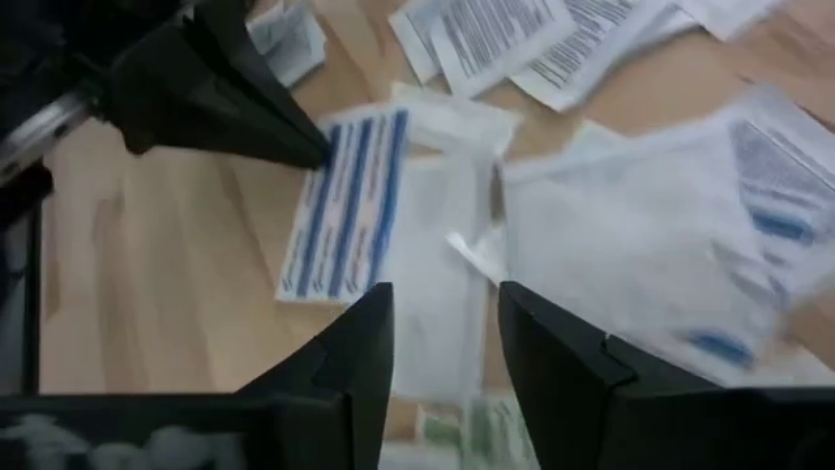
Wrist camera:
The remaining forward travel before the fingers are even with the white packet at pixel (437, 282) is 37 millimetres.
